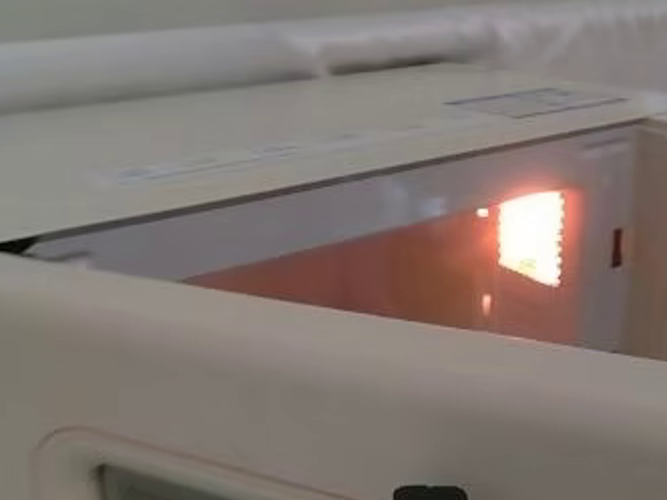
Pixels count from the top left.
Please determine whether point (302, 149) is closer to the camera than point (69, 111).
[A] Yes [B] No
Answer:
[A] Yes
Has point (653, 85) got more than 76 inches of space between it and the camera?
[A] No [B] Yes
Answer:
[A] No
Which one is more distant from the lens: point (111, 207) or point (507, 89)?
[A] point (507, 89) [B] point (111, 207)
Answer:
[A] point (507, 89)
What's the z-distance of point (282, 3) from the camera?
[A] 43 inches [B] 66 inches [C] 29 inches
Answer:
[C] 29 inches
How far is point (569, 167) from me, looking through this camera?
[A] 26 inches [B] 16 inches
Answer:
[B] 16 inches
